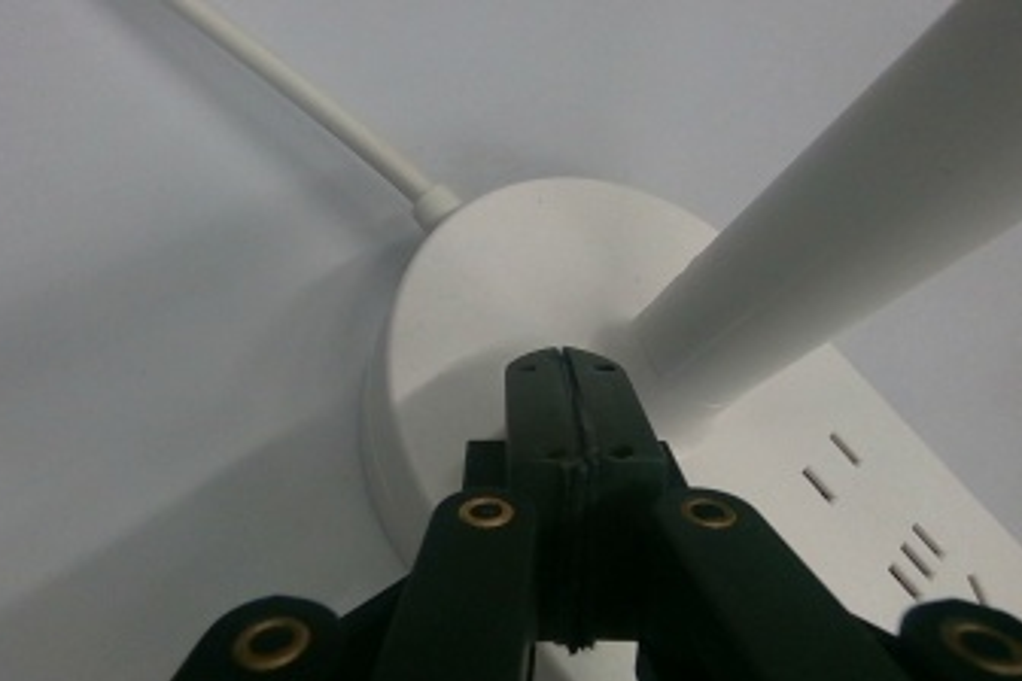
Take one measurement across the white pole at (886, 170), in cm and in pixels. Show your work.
True size ~ 2.1 cm
Edges: (849, 110), (945, 265)
Size in the image = sqrt((945 - 849)**2 + (265 - 110)**2) = 182 px
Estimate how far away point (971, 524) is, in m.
0.14
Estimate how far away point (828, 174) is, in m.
0.08
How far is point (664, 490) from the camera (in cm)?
7.6
